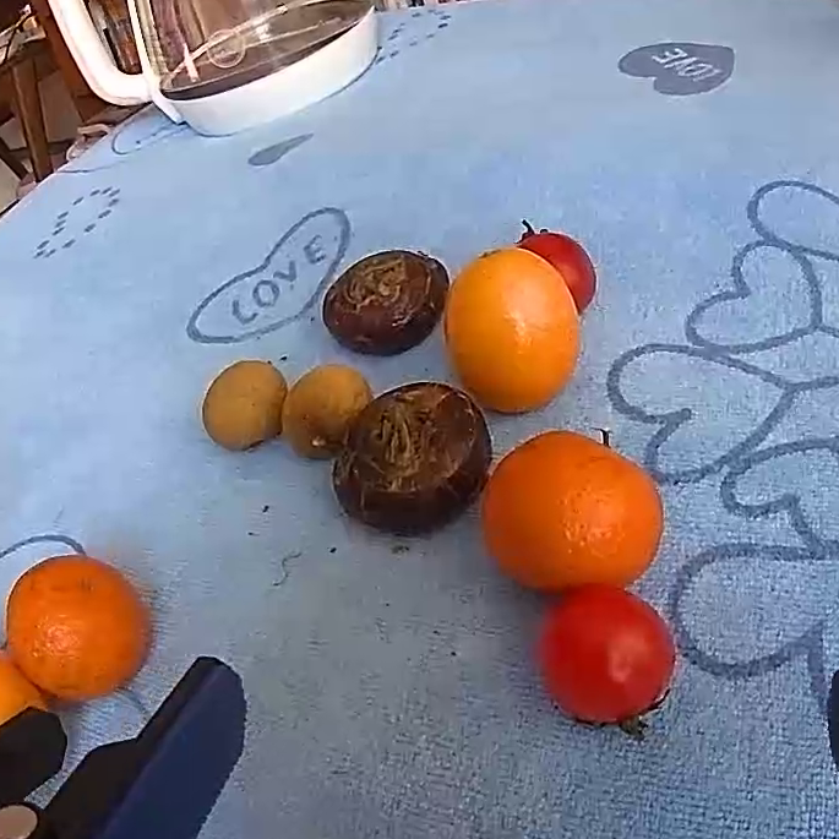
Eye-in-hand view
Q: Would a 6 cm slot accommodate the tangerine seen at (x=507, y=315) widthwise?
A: Yes
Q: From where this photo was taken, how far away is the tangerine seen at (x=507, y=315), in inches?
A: 7.6 in
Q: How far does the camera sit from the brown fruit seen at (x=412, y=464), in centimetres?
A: 18.3 cm
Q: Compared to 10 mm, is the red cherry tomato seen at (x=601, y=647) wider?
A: Yes
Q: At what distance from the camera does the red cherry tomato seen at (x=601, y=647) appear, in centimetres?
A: 14.0 cm
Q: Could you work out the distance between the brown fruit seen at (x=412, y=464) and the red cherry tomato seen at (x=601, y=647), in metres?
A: 0.070 m
